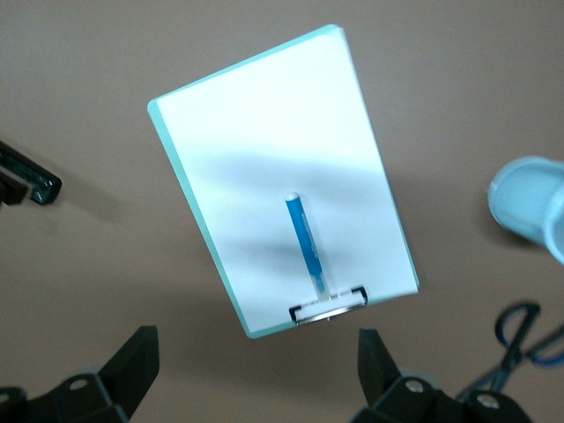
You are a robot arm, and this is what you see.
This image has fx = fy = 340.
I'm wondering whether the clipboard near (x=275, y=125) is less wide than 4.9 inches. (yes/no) No
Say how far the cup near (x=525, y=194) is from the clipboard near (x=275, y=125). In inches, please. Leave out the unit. 10.0
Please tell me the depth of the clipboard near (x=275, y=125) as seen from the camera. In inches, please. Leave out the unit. 14.6
